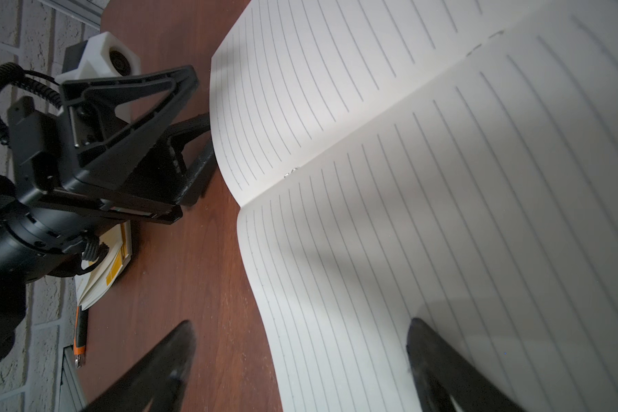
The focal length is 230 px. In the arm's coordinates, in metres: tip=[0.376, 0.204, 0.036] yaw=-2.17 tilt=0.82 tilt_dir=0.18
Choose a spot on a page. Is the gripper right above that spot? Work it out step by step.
Page: at (315, 65)
Going straight down, the gripper lands at: (336, 316)
Error right in the picture: about -0.009 m
Error up in the picture: about 0.123 m
Picture right, in the arm's axes = (cos(yaw), sin(yaw)) = (cos(-2.17), sin(-2.17)) = (-0.564, -0.826)
Picture up, in the arm's axes = (-sin(yaw), cos(yaw)) = (0.826, -0.564)
Move = error right * picture right + error up * picture up = -0.009 * (-0.564, -0.826) + 0.123 * (0.826, -0.564) = (0.107, -0.062) m
Goal = tip + move = (0.376, 0.204) + (0.107, -0.062) = (0.483, 0.142) m
Distance to move = sqrt(0.107^2 + (-0.062)^2) = 0.124 m
Lined up (within 0.02 m)? 0.124 >= 0.02, so no
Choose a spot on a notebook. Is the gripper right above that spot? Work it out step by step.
Notebook: at (429, 142)
Going straight down, the gripper lands at: (336, 316)
Error right in the picture: about 0.045 m
Error up in the picture: about 0.073 m
Picture right, in the arm's axes = (cos(yaw), sin(yaw)) = (cos(-2.17), sin(-2.17)) = (-0.564, -0.826)
Picture up, in the arm's axes = (-sin(yaw), cos(yaw)) = (0.826, -0.564)
Move = error right * picture right + error up * picture up = 0.045 * (-0.564, -0.826) + 0.073 * (0.826, -0.564) = (0.035, -0.078) m
Goal = tip + move = (0.376, 0.204) + (0.035, -0.078) = (0.411, 0.126) m
Distance to move = sqrt(0.035^2 + (-0.078)^2) = 0.085 m
Lined up (within 0.02 m)? 0.085 >= 0.02, so no
